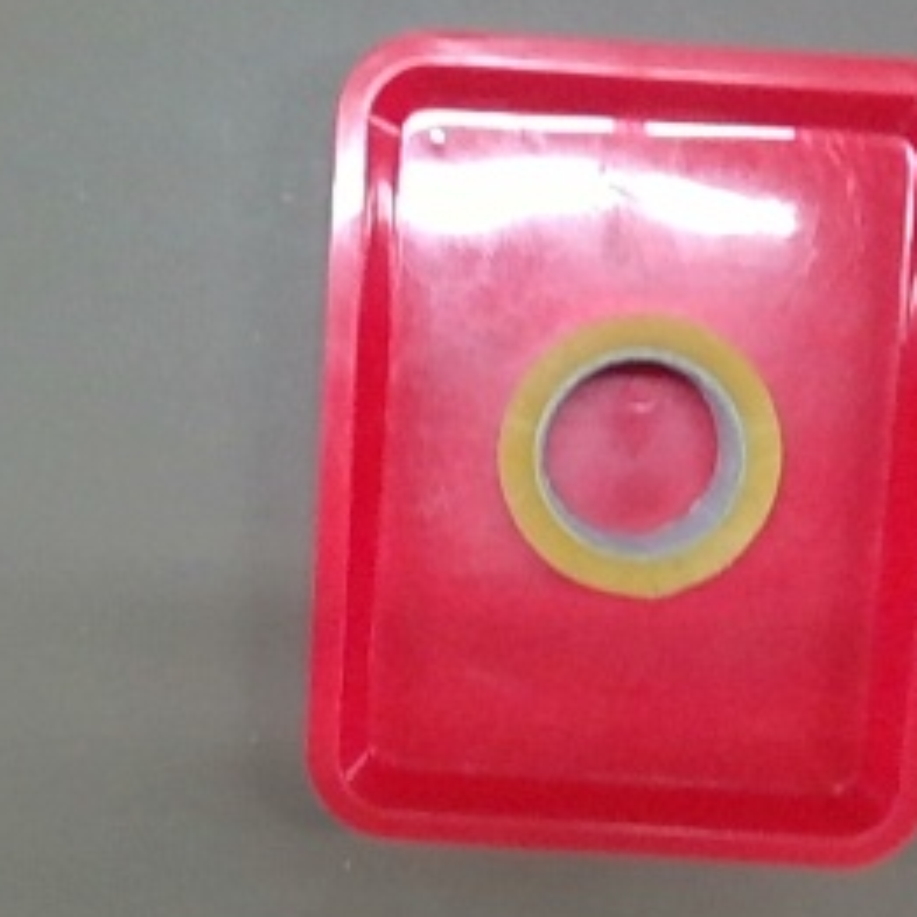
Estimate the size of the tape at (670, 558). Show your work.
True span ≈ 11.4 cm
Edge pixels: (640, 316), (640, 596)
Apparent span = 596 - 316 = 280 px
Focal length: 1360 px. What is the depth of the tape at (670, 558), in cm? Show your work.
Distance = focal length · true span / apparent span = 1360 · 11.4 / 280 = 55.4 cm
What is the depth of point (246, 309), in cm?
57.9
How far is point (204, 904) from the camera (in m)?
0.61
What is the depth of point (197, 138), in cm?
57.0
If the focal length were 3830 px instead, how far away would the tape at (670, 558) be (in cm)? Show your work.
Distance = focal length · true span / apparent span = 3830 · 11.4 / 280 = 155.9 cm
